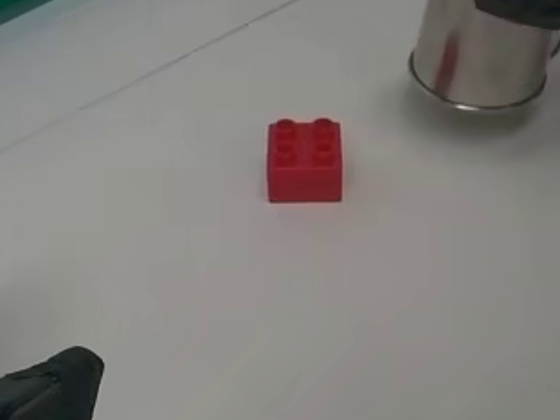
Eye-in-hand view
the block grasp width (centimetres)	3.1
